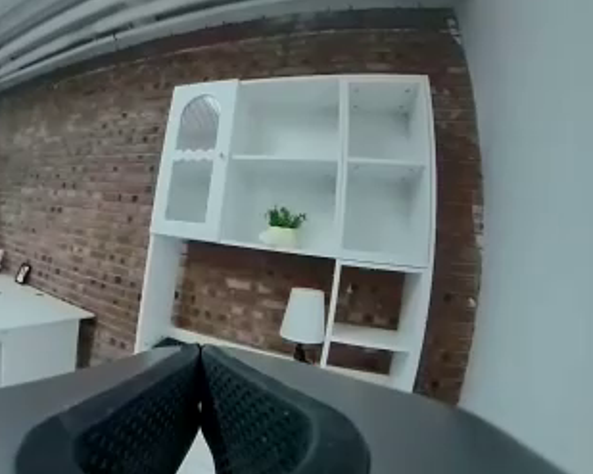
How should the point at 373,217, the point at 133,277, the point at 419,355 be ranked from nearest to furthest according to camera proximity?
the point at 419,355 → the point at 373,217 → the point at 133,277

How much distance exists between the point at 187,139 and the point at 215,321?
2.760ft

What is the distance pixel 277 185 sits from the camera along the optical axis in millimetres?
1261

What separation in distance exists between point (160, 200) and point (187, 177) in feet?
0.479

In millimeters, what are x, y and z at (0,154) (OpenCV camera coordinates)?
(-2648, -726, 1680)

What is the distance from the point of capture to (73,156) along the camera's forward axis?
1529 mm

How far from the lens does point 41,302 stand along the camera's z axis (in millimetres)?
1272

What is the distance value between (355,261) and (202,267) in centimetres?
73.9

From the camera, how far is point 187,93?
1.077 metres

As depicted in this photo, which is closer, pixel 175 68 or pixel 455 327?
pixel 455 327

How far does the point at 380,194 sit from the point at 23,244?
236.7 cm

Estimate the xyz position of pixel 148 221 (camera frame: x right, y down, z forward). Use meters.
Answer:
(-0.780, -0.073, 1.410)

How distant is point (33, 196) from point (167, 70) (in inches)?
55.81

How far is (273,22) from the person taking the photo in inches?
55.71

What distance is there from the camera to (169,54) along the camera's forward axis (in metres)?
1.490

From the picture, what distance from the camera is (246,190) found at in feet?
4.172

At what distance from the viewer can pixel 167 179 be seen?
3.466 ft

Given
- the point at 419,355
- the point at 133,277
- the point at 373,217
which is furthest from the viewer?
the point at 133,277

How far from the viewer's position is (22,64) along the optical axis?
1433 mm

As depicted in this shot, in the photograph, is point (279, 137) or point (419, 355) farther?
point (279, 137)

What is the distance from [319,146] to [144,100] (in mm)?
1125

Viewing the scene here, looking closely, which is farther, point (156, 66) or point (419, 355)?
point (156, 66)

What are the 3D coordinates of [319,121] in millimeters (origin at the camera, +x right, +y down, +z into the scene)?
(118, -501, 1256)
